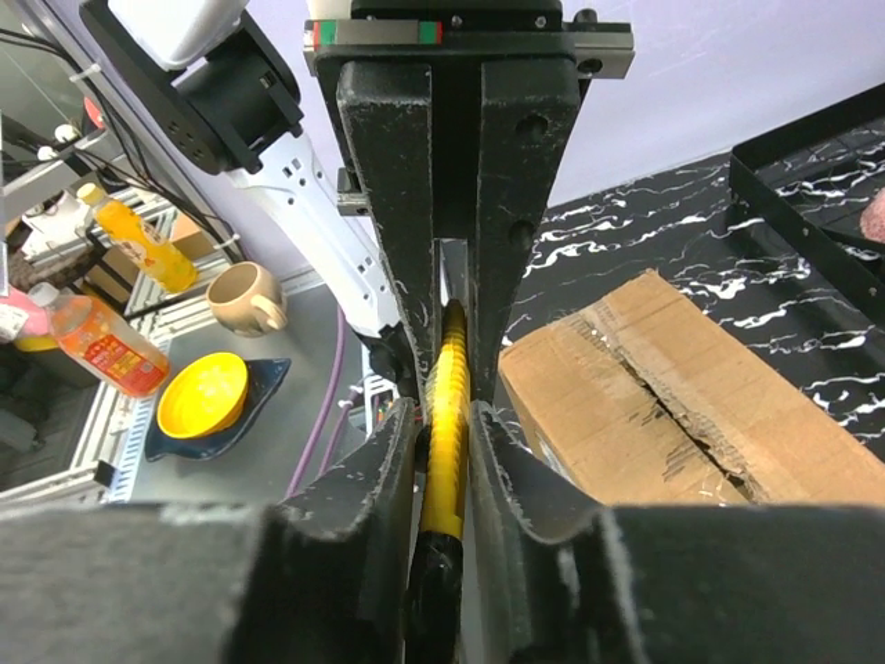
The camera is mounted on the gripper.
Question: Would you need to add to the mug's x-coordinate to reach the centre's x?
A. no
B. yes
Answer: B.

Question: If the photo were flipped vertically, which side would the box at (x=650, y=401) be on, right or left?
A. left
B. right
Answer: B.

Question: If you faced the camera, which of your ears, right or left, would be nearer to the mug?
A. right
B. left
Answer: A.

